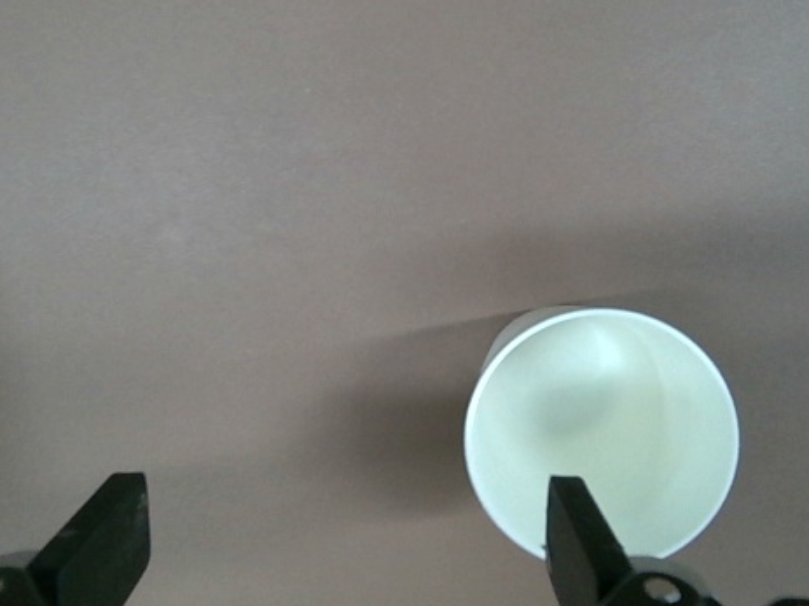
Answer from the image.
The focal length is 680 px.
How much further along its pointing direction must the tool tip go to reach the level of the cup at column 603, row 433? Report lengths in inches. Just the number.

4.1

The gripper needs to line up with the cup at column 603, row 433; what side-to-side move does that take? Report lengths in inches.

right by 3.7

